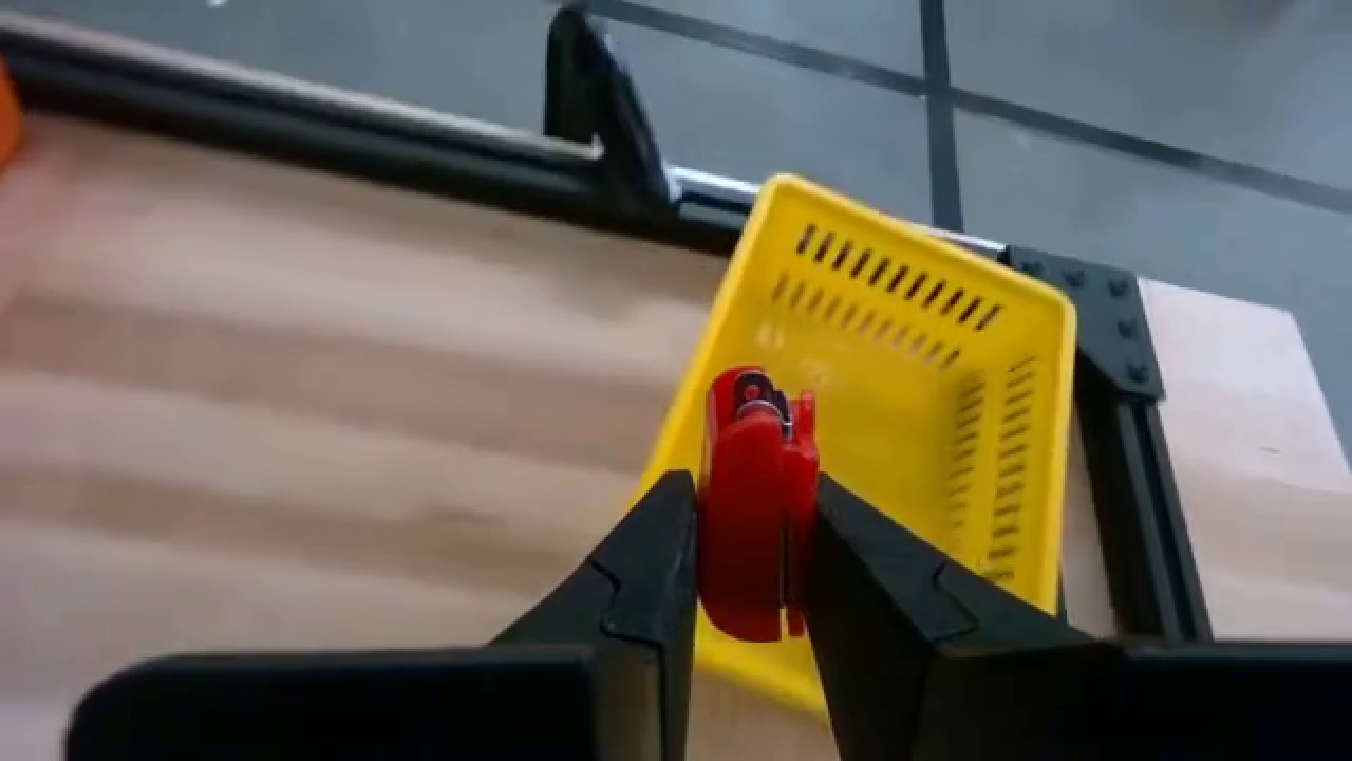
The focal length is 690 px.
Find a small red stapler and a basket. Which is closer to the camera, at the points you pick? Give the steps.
Small red stapler: pixel (750, 497), depth ~ 9.3 cm
Basket: pixel (930, 402), depth ~ 26.6 cm
Compare the depths: 9.3 < 26.6
Answer: small red stapler
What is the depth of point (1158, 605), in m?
0.234
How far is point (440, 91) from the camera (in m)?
1.267
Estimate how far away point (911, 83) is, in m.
1.710
